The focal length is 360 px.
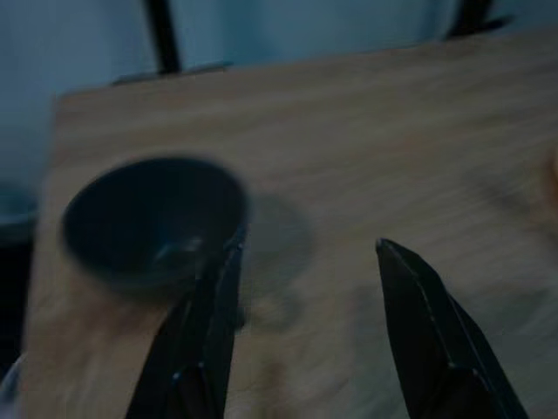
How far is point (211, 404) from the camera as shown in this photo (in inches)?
2.73

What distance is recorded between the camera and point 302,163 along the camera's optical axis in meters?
0.328

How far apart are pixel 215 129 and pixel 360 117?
0.519ft

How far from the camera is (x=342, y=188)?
0.993 ft

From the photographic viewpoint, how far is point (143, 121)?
374mm

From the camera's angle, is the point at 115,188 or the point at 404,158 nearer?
the point at 115,188

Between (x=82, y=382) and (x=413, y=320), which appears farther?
(x=82, y=382)

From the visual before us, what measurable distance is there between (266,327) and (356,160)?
18.8cm

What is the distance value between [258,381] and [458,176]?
0.246 meters

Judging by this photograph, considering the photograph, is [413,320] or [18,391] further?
[18,391]

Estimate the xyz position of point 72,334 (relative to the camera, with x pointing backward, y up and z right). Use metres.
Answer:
(-0.204, -0.072, -0.121)

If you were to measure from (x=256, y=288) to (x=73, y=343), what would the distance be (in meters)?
0.109

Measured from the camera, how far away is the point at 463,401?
0.212 feet

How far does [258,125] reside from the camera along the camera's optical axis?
0.375 meters

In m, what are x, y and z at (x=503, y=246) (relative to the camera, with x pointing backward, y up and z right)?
(-0.258, -0.027, 0.162)

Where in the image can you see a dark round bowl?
[153, 219]

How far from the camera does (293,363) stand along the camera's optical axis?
0.193 m

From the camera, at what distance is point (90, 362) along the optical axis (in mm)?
192
